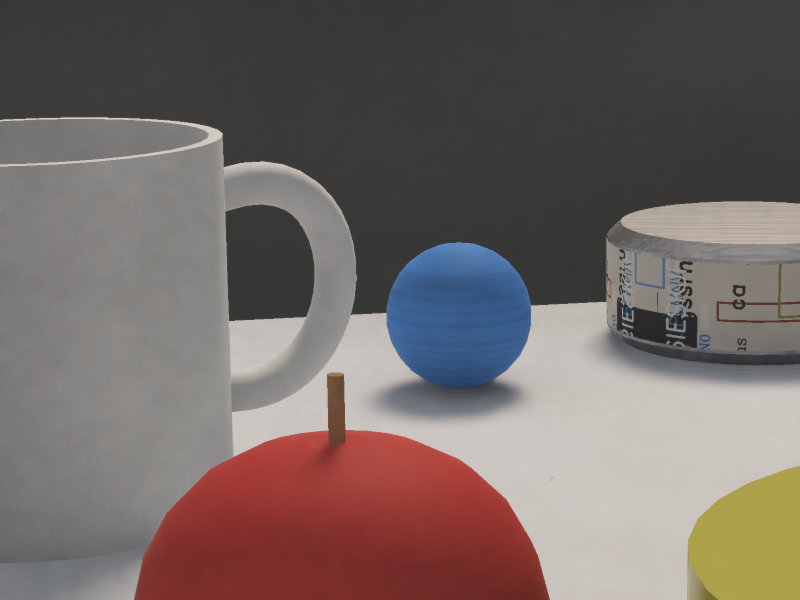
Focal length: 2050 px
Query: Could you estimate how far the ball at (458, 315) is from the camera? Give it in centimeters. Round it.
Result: 54 centimeters.
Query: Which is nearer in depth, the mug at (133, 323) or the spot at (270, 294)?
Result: The mug at (133, 323).
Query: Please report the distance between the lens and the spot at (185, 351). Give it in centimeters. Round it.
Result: 44 centimeters.
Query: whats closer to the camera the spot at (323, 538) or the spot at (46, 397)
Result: The spot at (323, 538).
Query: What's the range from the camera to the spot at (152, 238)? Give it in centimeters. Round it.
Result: 42 centimeters.
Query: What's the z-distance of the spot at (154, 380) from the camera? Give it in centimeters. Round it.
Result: 43 centimeters.
